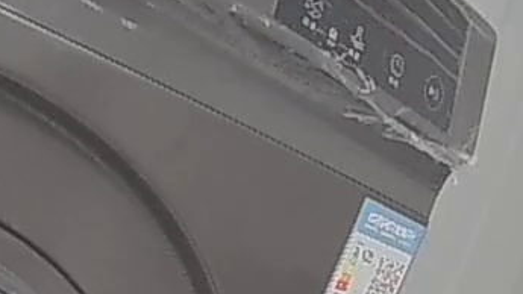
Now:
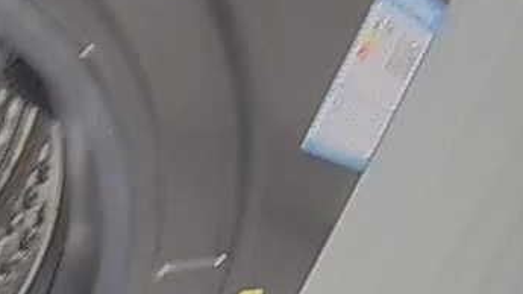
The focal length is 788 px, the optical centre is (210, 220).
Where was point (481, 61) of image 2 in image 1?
[471, 219]
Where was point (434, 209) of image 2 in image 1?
out of view
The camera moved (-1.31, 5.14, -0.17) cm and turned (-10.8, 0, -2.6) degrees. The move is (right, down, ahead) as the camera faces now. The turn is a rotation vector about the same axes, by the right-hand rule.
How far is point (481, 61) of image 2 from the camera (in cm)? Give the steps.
In image 1: (471, 219)
Lens distortion: too large to triangulate
Estimated depth ≈ 151.5 cm
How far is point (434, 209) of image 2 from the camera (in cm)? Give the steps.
In image 1: out of view, so can't triangulate
Estimated depth ≈ 167.5 cm
